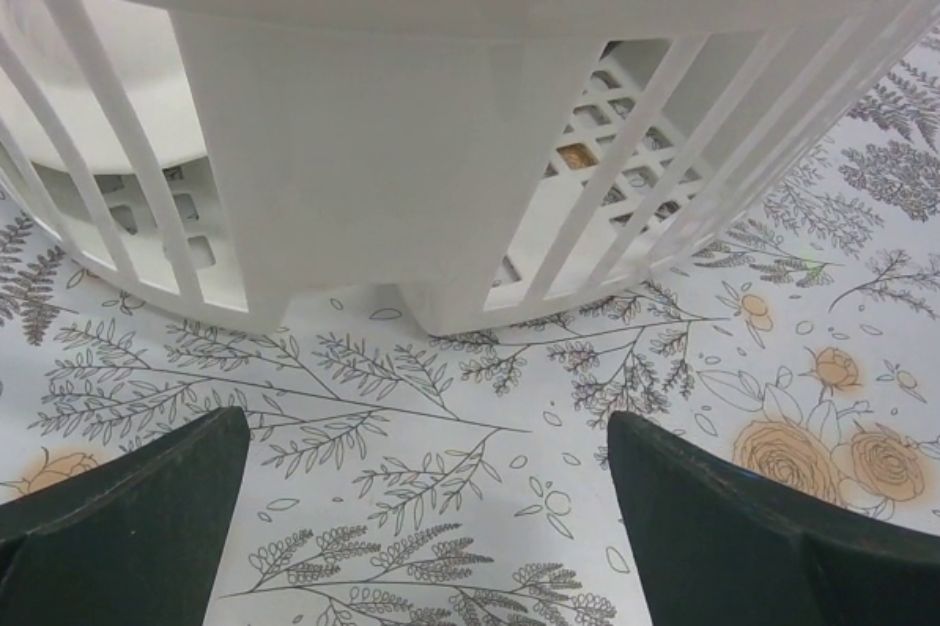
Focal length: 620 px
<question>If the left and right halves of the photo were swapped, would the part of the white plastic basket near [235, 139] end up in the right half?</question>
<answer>yes</answer>
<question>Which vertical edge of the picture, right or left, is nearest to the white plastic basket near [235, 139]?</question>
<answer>left</answer>
